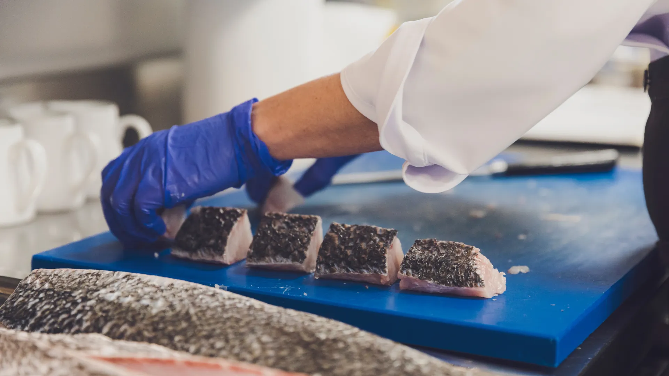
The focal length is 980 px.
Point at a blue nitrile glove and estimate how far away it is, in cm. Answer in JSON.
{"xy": [181, 171], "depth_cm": 88.5}
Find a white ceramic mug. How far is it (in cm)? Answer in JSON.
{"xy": [59, 155], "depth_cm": 105.7}
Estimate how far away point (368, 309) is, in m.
0.743
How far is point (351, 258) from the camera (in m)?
0.793
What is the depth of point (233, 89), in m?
1.213
